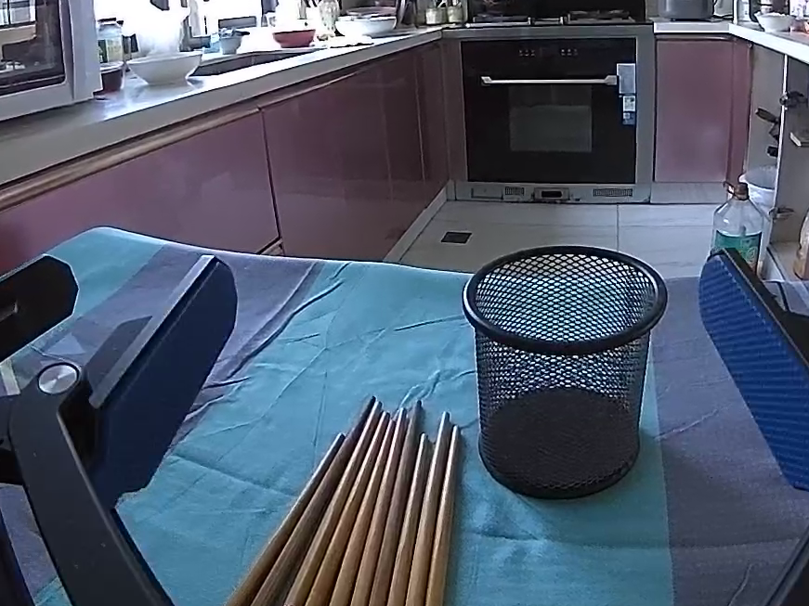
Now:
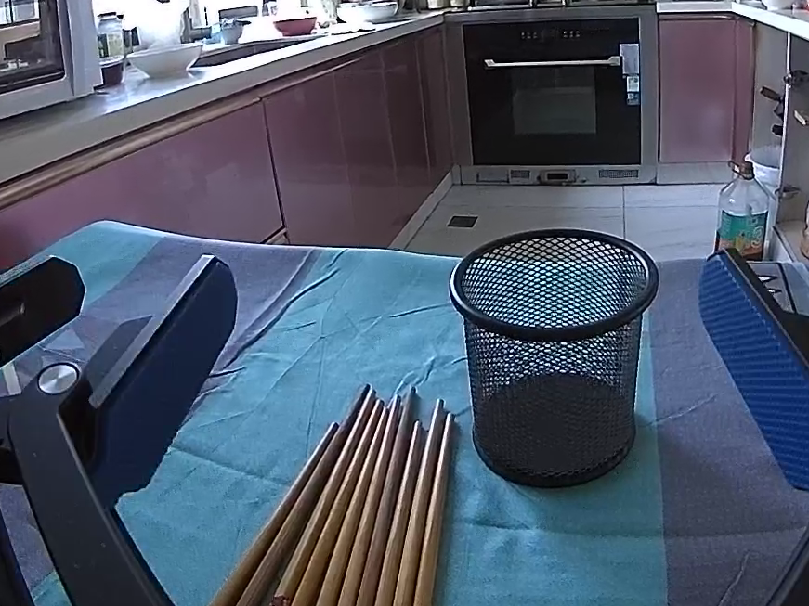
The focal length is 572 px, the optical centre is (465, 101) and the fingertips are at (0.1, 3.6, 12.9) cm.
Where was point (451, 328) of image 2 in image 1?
[458, 341]
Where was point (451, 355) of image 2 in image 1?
[458, 369]
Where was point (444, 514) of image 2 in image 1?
[452, 524]
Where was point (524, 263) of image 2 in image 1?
[533, 278]
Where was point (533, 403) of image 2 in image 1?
[541, 416]
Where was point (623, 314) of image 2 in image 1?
[632, 329]
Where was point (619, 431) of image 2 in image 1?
[624, 445]
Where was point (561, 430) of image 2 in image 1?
[568, 442]
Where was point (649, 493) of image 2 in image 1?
[654, 505]
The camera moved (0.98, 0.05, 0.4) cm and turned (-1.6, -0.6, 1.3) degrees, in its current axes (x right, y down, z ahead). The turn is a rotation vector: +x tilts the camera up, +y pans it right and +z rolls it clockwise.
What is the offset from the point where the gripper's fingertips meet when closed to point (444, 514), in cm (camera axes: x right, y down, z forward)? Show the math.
Match in image 1: (452, 524)
Lens distortion: too large to triangulate
Estimated depth ≈ 20.1 cm
Right of the camera ≈ -0.9 cm
Down from the camera ≈ 18.0 cm
Offset = (right, down, depth) - fingertips = (-0.9, 18.0, 20.1) - (0.1, 3.6, 12.9) = (-1.0, 14.4, 7.2) cm
Between the fingers? no
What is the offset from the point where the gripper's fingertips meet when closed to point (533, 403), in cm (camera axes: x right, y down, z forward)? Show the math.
Match in image 1: (541, 416)
Lens distortion: too large to triangulate
Estimated depth ≈ 20.4 cm
Right of the camera ≈ 2.7 cm
Down from the camera ≈ 12.0 cm
Offset = (right, down, depth) - fingertips = (2.7, 12.0, 20.4) - (0.1, 3.6, 12.9) = (2.6, 8.4, 7.5) cm
Between the fingers? no
